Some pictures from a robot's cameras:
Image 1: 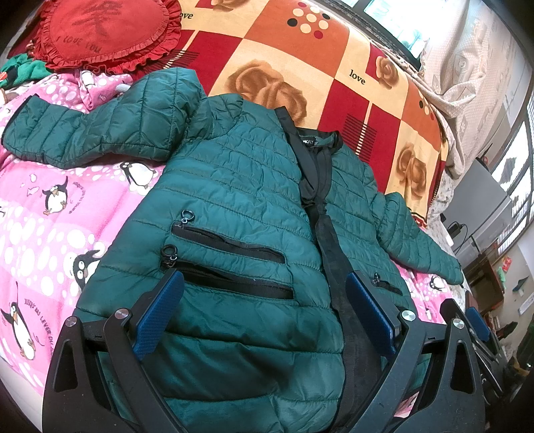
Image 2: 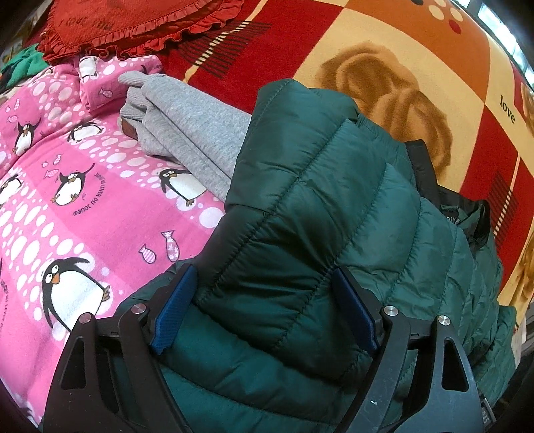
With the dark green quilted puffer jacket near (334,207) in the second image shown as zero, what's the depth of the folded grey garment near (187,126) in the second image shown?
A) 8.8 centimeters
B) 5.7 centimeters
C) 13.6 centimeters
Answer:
B) 5.7 centimeters
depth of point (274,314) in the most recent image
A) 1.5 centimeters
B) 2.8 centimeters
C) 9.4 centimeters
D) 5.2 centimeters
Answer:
C) 9.4 centimeters
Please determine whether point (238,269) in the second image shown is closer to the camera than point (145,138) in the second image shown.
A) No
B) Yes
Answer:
B) Yes
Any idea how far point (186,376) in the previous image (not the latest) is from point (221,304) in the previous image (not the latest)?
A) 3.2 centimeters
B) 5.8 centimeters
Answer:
B) 5.8 centimeters
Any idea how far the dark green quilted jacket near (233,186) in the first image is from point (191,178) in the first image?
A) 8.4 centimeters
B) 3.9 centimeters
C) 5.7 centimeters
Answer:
C) 5.7 centimeters
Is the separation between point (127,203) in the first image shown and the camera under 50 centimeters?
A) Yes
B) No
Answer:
A) Yes
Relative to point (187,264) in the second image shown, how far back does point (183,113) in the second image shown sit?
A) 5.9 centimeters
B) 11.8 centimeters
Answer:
A) 5.9 centimeters
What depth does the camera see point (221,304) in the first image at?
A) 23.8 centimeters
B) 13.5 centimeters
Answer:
B) 13.5 centimeters
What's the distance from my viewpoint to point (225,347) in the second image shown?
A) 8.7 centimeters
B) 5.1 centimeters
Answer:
A) 8.7 centimeters
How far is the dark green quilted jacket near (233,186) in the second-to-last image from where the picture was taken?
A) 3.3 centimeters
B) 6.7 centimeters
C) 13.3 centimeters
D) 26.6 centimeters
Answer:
D) 26.6 centimeters
